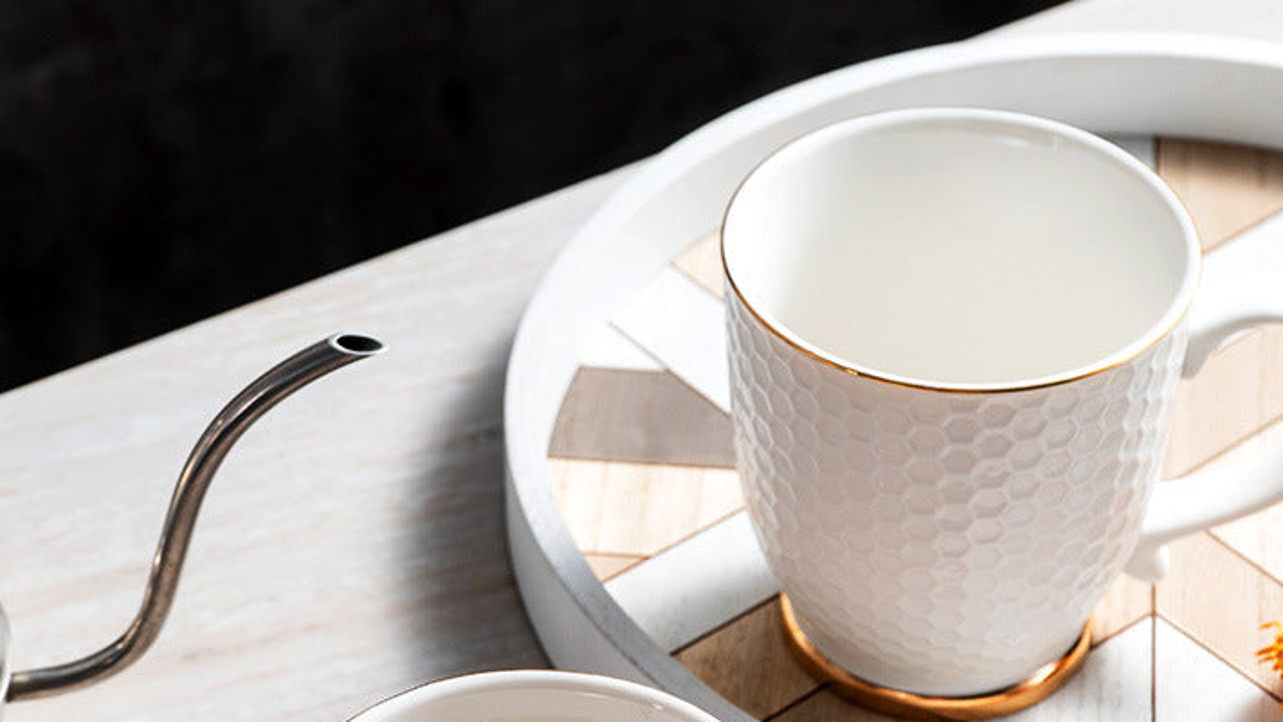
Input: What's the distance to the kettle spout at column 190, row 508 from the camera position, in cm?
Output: Somewhere near 63.4 cm.
